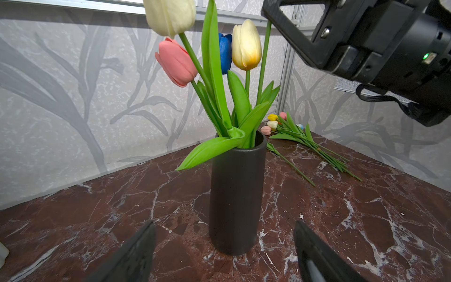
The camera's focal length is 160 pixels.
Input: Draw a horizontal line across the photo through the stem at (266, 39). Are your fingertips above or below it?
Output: below
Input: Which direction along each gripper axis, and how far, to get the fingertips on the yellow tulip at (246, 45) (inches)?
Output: right by 1.0 inches, up by 3.8 inches, forward by 5.3 inches
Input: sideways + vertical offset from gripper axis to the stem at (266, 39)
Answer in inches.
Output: right by 2.0 inches, up by 4.1 inches
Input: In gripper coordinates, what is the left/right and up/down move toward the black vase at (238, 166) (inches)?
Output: right by 0.8 inches, down by 1.3 inches
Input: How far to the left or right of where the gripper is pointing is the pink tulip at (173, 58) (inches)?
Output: left by 2.1 inches
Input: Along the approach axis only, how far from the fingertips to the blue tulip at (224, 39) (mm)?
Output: 157 millimetres
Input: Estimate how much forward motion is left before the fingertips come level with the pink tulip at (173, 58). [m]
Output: 0.125 metres
